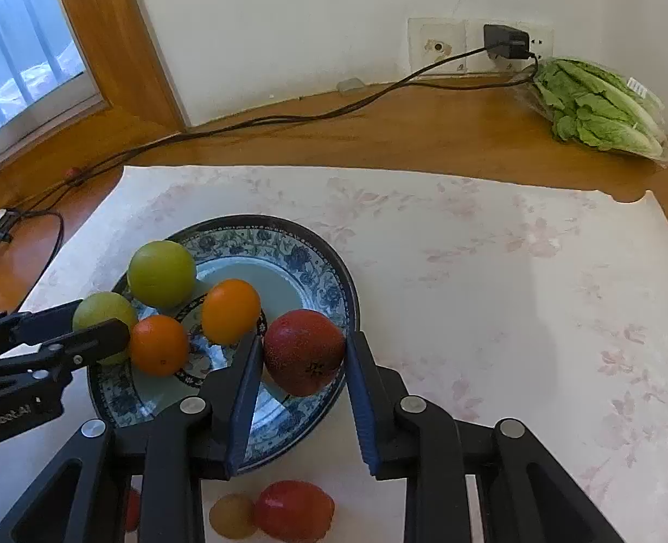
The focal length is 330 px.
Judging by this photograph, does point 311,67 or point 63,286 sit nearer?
point 63,286

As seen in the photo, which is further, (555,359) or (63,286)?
(63,286)

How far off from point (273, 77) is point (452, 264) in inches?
13.67

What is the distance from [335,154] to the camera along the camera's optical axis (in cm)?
31.3

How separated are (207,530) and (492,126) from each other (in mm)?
422

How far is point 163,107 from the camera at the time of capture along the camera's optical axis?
1.200ft

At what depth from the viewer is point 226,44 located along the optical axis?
336mm

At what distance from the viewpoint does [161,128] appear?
15.26 inches

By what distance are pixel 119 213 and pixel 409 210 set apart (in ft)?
0.932

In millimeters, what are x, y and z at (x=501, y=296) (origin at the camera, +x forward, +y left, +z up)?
(187, -102, -16)

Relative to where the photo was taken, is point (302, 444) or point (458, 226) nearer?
point (302, 444)

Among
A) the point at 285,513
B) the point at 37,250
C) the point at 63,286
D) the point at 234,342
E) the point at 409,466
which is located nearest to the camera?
the point at 409,466

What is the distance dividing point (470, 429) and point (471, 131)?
0.325 metres

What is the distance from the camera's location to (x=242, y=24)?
32.2 cm

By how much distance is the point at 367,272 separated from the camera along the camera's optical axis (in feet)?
0.696

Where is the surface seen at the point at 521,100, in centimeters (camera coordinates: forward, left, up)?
(32.8, -23.8, 20.5)

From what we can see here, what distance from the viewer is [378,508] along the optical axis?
127 millimetres

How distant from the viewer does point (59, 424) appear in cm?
15.5

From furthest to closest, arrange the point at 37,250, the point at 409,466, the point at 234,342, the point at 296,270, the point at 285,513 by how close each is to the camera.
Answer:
1. the point at 37,250
2. the point at 296,270
3. the point at 234,342
4. the point at 285,513
5. the point at 409,466

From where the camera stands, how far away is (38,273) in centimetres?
26.5

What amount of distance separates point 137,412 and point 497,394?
198 mm

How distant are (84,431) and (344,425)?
0.123 meters

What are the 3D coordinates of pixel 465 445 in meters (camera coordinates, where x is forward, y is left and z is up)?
(0.068, -0.032, -0.042)
